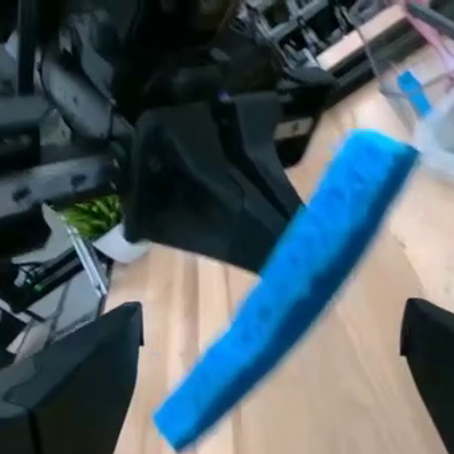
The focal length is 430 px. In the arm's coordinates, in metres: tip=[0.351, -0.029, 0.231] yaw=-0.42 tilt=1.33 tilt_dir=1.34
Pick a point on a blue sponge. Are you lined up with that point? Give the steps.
Blue sponge: pixel (324, 241)
Where the gripper would land if lowered straight down: (269, 317)
Gap right in the picture ≈ 0.023 m
Gap up in the picture ≈ 0.003 m
Picture right, in the arm's axes = (cos(yaw), sin(yaw)) = (cos(-0.42), sin(-0.42)) = (0.913, -0.408)
Picture up, in the arm's axes = (-sin(yaw), cos(yaw)) = (0.408, 0.913)
Move = gap right * picture right + gap up * picture up = 0.023 * (0.913, -0.408) + 0.003 * (0.408, 0.913) = (0.022, -0.007) m
New position = tip + move = (0.351, -0.029) + (0.022, -0.007) = (0.373, -0.036) m
Distance to move = sqrt(0.022^2 + (-0.007)^2) = 0.023 m
Lined up (within 0.02 m)? 0.023 >= 0.02, so no
